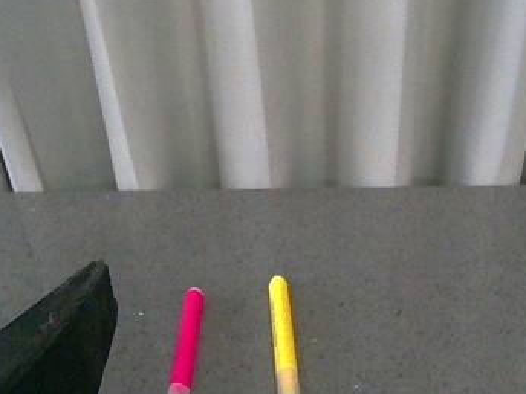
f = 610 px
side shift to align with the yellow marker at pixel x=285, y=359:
Left 2.3 centimetres
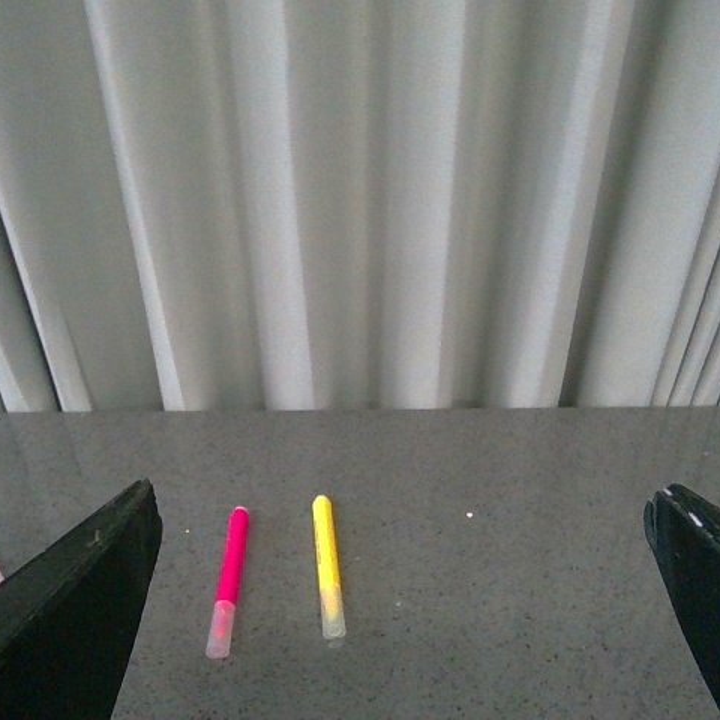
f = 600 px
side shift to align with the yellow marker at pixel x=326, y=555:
Left 2.4 centimetres
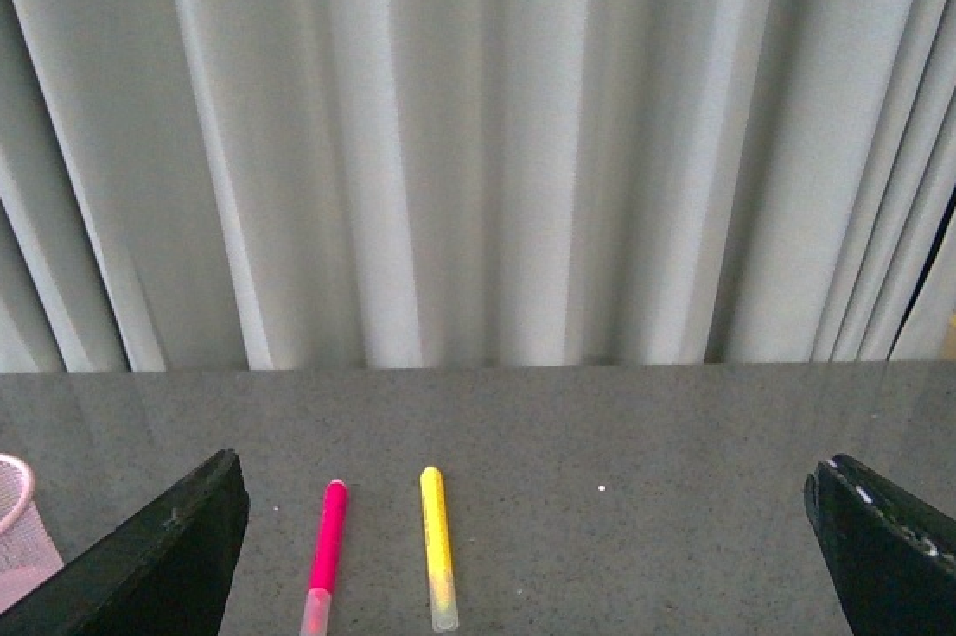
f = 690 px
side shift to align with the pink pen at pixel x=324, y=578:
Left 9.5 centimetres
